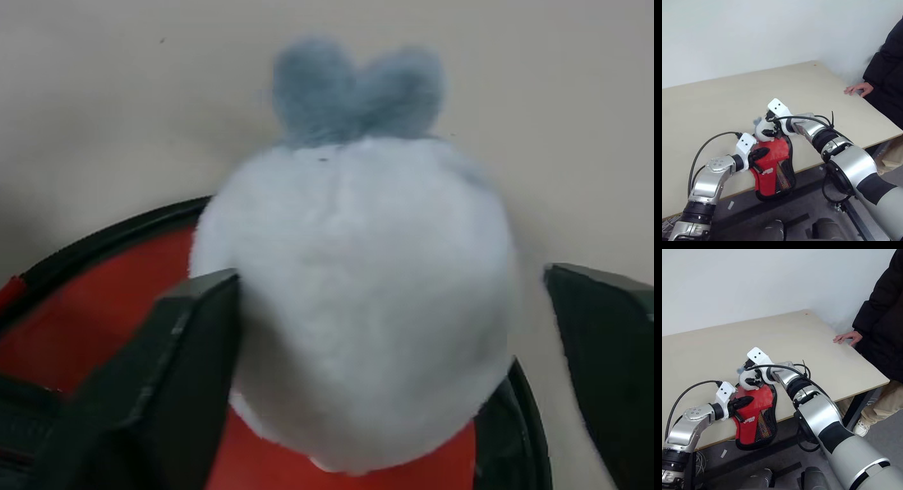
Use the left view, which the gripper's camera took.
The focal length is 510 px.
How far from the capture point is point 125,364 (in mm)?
65

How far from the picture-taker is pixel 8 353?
6.05 inches

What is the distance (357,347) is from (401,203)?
0.026 metres

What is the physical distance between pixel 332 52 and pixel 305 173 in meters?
0.027

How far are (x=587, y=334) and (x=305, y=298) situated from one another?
0.049 metres

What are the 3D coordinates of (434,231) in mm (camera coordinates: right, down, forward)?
(19, -2, 87)

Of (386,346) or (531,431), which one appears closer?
(386,346)

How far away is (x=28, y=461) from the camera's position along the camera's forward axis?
0.113 metres

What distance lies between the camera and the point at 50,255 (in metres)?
0.181

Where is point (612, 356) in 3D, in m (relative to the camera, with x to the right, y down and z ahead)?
(0.046, 0.018, 0.080)

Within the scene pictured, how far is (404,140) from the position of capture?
0.094 metres

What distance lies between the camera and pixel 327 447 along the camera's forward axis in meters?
0.097

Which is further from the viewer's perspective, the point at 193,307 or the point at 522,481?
the point at 522,481

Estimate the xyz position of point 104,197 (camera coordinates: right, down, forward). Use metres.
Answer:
(-0.083, -0.018, 0.189)

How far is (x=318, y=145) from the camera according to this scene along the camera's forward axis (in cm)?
9.4

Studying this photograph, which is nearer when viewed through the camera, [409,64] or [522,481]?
[409,64]

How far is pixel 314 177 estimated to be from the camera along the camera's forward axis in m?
0.092

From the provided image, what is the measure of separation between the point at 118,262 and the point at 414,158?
11.6 cm

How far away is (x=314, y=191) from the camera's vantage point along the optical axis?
0.298ft

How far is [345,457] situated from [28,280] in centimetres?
12.2

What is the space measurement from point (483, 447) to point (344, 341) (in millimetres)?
77
